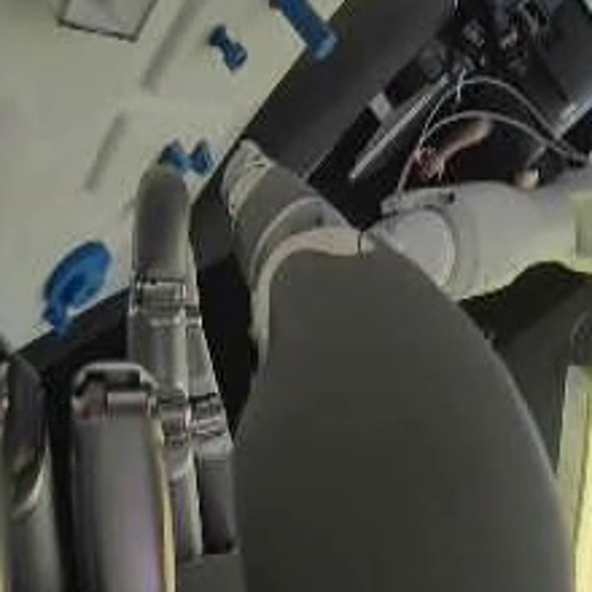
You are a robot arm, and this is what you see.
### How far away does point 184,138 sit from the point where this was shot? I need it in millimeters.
About 252 millimeters.

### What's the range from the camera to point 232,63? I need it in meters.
About 0.185 meters.

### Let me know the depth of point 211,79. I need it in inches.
About 8.6 inches.

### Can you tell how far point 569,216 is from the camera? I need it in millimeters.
About 418 millimeters.

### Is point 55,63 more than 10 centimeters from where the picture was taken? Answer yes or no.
Yes.

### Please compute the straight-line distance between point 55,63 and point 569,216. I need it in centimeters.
About 55.6 centimeters.

